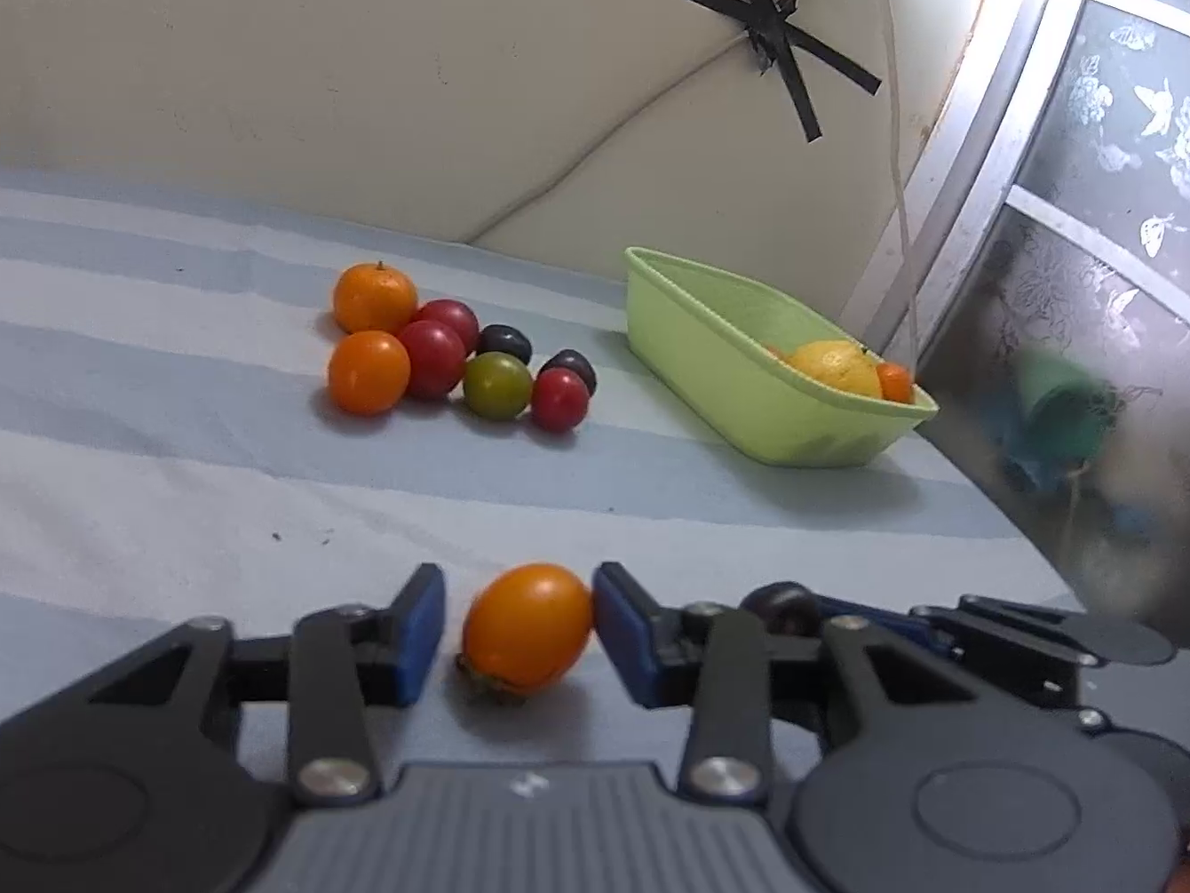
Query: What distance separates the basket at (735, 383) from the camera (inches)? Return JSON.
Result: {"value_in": 12.3}
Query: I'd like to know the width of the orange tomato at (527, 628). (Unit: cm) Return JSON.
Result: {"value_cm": 2.8}
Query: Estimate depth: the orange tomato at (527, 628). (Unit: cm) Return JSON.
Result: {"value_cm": 14.0}
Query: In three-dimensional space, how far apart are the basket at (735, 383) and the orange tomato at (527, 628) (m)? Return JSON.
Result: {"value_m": 0.210}
